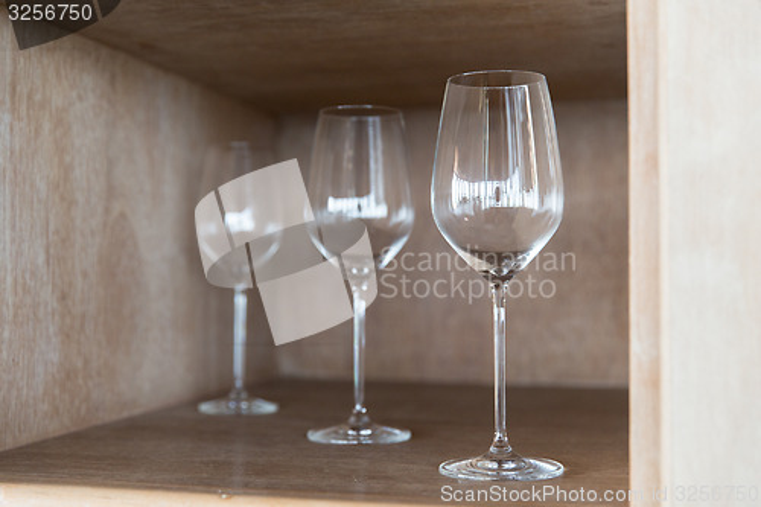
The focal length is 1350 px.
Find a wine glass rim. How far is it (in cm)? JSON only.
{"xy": [480, 73], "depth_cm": 77.8}
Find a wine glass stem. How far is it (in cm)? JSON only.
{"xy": [499, 369], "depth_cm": 77.7}
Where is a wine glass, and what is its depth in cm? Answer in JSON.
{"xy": [498, 216], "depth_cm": 75.7}
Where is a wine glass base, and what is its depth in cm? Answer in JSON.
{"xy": [501, 469], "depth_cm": 76.8}
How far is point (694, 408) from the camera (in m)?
0.658
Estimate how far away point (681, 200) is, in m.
0.664
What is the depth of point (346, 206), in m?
0.920
